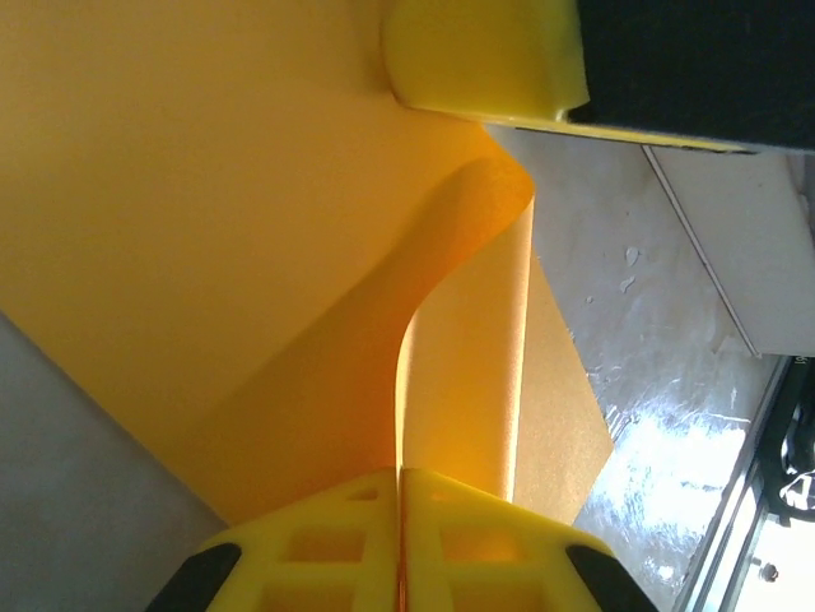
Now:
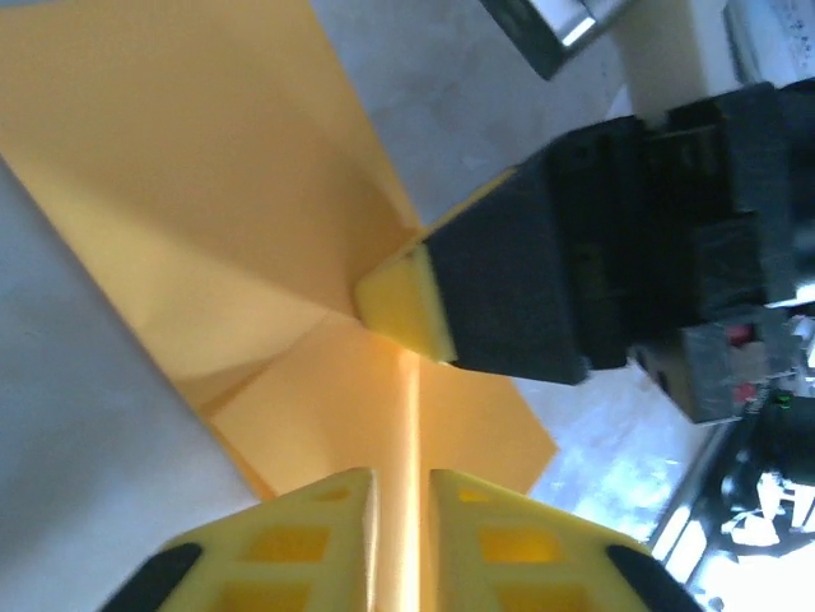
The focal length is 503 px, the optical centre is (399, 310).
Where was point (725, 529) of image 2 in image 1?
[782, 493]
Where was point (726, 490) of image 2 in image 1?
[784, 452]
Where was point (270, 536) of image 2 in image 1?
on the gripper
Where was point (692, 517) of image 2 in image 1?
[746, 482]
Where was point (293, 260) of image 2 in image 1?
[320, 211]
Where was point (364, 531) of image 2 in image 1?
on the gripper
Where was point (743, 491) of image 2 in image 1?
[795, 451]
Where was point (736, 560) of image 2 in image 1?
[787, 523]
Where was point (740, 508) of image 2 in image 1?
[793, 469]
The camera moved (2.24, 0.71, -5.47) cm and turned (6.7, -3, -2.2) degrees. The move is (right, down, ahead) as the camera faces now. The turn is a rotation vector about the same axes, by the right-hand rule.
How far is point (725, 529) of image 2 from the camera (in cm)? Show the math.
Same point in image 1: (782, 493)
Lens distortion: small
Corrected for the turn = (782, 493) rotated by (-6.7, 3, 2.2) degrees = (839, 590)
Disparity in x = 839 - 725 = 114 px
Pixels from centre = 839 - 399 = 440 px
Depth = (focal length × move right - pixels from centre × move ahead) / disparity = (503 × 2.24 - 440 × (-5.47)) / 114 = (1126.72 - (-2406.8)) / 114 = 3533.52 / 114 = 31.0 cm
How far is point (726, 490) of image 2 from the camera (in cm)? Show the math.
Same point in image 1: (784, 452)
Lens distortion: small
Corrected for the turn = (784, 452) rotated by (-6.7, 3, 2.2) degrees = (839, 543)
Disparity in x = 839 - 726 = 113 px
Pixels from centre = 839 - 399 = 440 px
Depth = (focal length × move right - pixels from centre × move ahead) / disparity = (503 × 2.24 - 440 × (-5.47)) / 113 = (1126.72 - (-2406.8)) / 113 = 3533.52 / 113 = 31.3 cm
